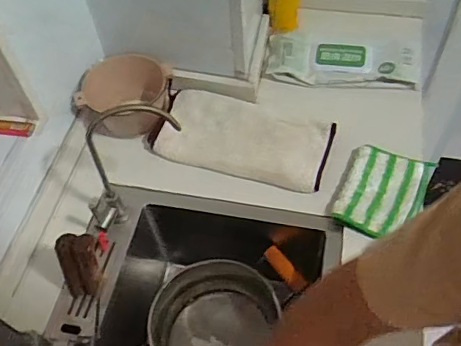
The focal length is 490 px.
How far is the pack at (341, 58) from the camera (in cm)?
95.9
